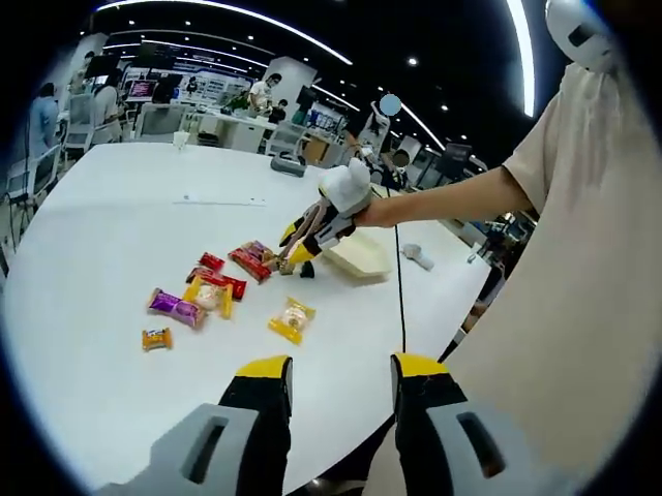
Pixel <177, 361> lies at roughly 0.181 meters from the camera.
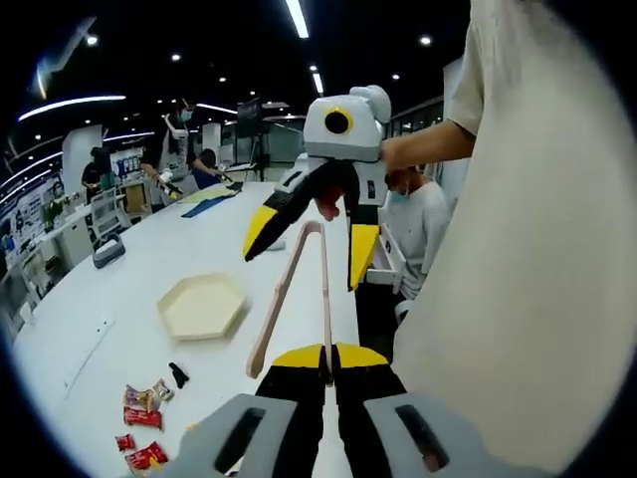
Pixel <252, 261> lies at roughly 0.591 meters from the camera.
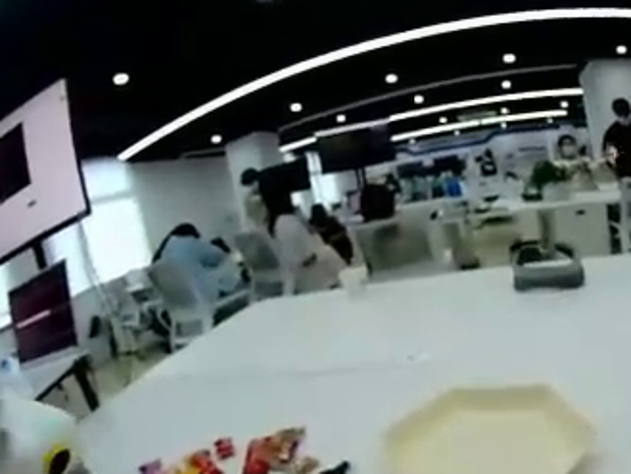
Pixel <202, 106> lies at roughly 4.693 meters from the camera.
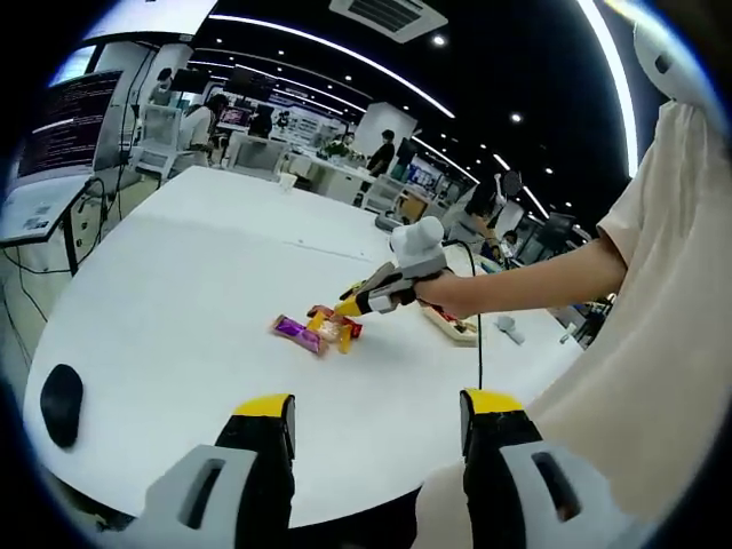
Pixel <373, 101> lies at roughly 4.831 meters from the camera.
